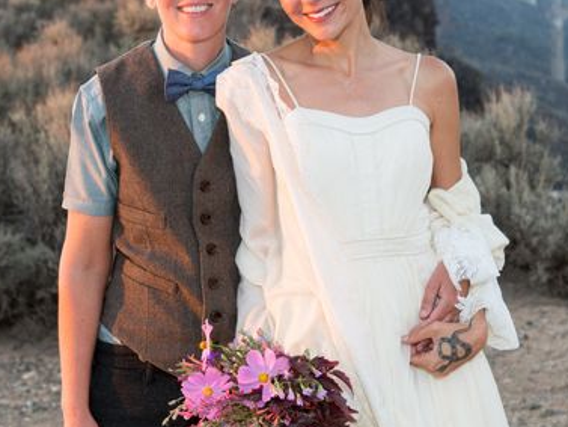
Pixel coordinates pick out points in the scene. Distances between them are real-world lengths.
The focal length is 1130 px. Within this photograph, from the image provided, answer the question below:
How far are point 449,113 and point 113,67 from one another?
66 cm

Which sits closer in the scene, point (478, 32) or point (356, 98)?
point (356, 98)

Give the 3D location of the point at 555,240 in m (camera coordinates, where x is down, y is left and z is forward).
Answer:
(0.18, -1.75, 7.28)

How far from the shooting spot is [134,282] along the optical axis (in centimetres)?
215

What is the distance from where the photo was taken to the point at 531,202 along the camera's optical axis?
768 centimetres

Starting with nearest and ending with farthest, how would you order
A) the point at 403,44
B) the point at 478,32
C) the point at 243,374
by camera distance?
the point at 243,374, the point at 403,44, the point at 478,32

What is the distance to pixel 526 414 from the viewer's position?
5000 millimetres

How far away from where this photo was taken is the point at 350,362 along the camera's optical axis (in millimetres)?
2048

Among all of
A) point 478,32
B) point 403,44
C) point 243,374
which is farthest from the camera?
point 478,32

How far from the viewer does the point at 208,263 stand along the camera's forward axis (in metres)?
2.08

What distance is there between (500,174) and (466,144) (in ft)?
1.54

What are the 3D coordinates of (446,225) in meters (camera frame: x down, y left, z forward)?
(0.02, -0.32, 2.20)

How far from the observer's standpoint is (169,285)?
212 cm

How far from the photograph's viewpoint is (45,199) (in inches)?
271

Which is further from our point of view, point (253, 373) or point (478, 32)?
point (478, 32)

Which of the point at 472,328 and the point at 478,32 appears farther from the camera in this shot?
the point at 478,32

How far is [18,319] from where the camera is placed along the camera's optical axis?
20.8 feet

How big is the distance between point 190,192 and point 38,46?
33.0 ft

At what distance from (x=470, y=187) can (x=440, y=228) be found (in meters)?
0.13

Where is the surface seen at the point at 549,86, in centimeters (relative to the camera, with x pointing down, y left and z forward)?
(-536, -1123, 4743)

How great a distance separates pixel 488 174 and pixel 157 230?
620 centimetres

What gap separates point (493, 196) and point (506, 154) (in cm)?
130

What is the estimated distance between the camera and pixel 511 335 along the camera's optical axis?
2271mm
